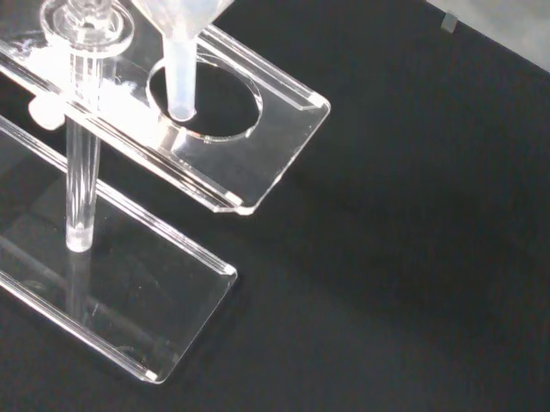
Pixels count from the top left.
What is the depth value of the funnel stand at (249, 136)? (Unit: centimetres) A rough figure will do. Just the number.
20
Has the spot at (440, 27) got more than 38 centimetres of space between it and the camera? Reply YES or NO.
YES.
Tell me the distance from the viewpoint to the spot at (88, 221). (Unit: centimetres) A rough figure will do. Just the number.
33
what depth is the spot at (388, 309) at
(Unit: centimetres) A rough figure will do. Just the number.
41
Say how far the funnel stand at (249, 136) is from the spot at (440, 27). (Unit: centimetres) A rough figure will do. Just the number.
55
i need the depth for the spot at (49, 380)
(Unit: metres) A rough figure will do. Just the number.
0.31
